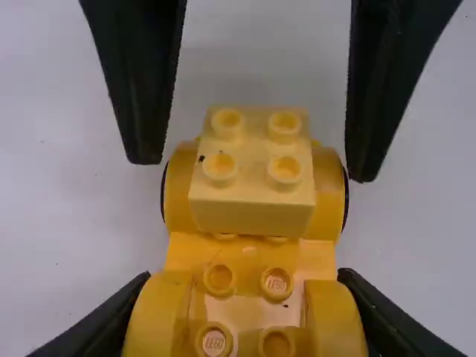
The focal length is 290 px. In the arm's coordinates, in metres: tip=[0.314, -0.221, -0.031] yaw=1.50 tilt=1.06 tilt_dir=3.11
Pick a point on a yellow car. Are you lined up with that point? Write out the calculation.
Yellow car: pixel (253, 256)
Where the gripper would land if it went straight down: (245, 286)
Gap right in the picture ≈ 0.004 m
Gap up in the picture ≈ 0.004 m
Picture right, in the arm's axes = (cos(yaw), sin(yaw)) = (cos(1.50), sin(1.50)) = (0.071, 0.997)
Picture up, in the arm's axes = (-sin(yaw), cos(yaw)) = (-0.997, 0.071)
Move = gap right × picture right + gap up × picture up = 0.004 × (0.071, 0.997) + 0.004 × (-0.997, 0.071) = (-0.004, 0.004) m
Target = tip + move = (0.314, -0.221) + (-0.004, 0.004) = (0.310, -0.217) m
Distance to move = √((-0.004)² + 0.004²) = 0.006 m
Lined up (within 0.02 m)? 0.006 < 0.02, so yes
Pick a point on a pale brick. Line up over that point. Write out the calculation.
Pale brick: pixel (253, 212)
Where the gripper would land if it went straight down: (245, 286)
Gap right in the picture ≈ 0.004 m
Gap up in the picture ≈ 0.011 m
Picture right, in the arm's axes = (cos(yaw), sin(yaw)) = (cos(1.50), sin(1.50)) = (0.071, 0.997)
Picture up, in the arm's axes = (-sin(yaw), cos(yaw)) = (-0.997, 0.071)
Move = gap right × picture right + gap up × picture up = 0.004 × (0.071, 0.997) + 0.011 × (-0.997, 0.071) = (-0.011, 0.005) m
Target = tip + move = (0.314, -0.221) + (-0.011, 0.005) = (0.303, -0.216) m
Distance to move = √((-0.011)² + 0.005²) = 0.012 m
Lined up to begin with (within 0.02 m)? 0.012 < 0.02, so yes
